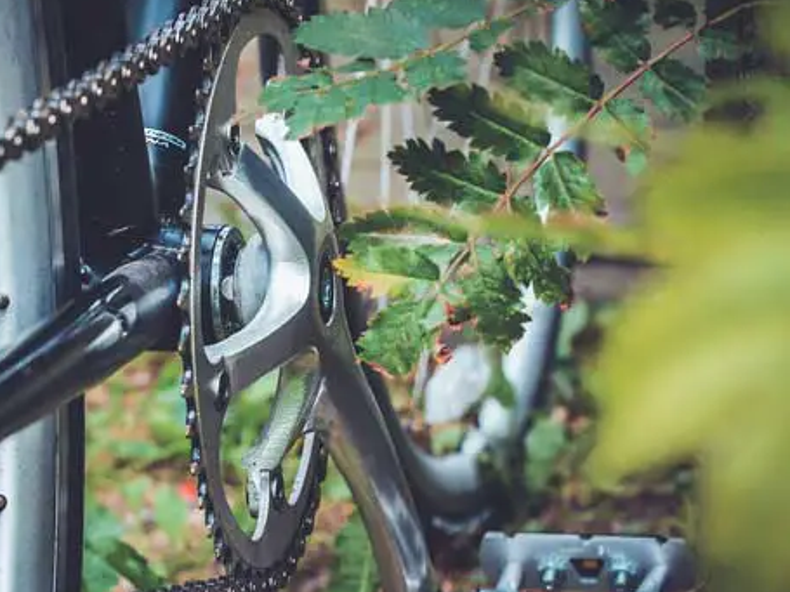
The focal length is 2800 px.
(1) Bigger object, the green leaf at <395, 23> or the chainring at <268, 306>? answer pls
Solution: the chainring
(2) How much distance separates the camera from the green leaf at <395, 23>? Roughly is fine.
Solution: 79 cm
(3) How far back from the lens is the leaf stem at <467, 33>? Roughly is fine.
Solution: 79 cm
(4) Checking: how far is the chainring at <268, 306> from my camera right now? Roughly is fine.
Solution: 90 cm
